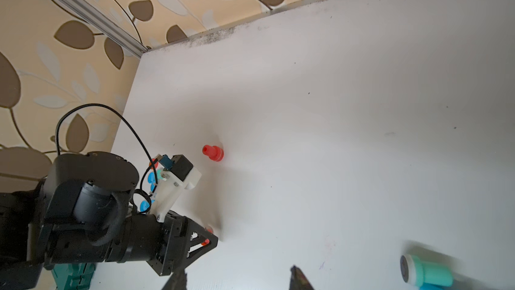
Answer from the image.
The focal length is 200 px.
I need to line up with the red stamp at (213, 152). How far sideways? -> 46 mm left
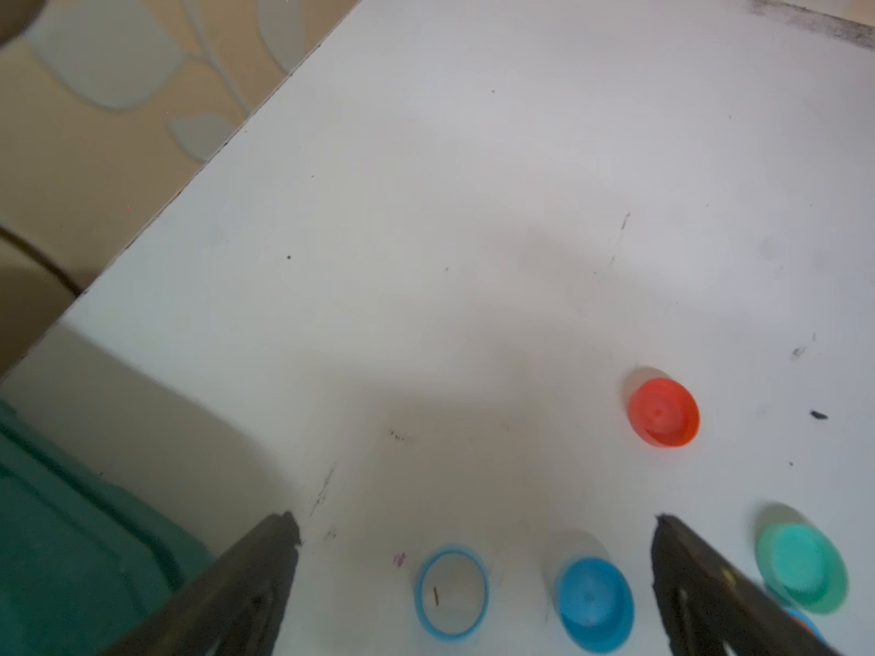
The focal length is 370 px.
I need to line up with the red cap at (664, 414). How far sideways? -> 82 mm right
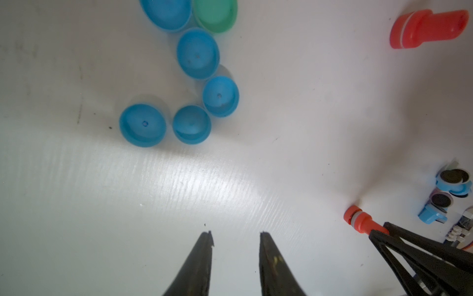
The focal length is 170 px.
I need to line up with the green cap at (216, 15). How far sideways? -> 12 mm left
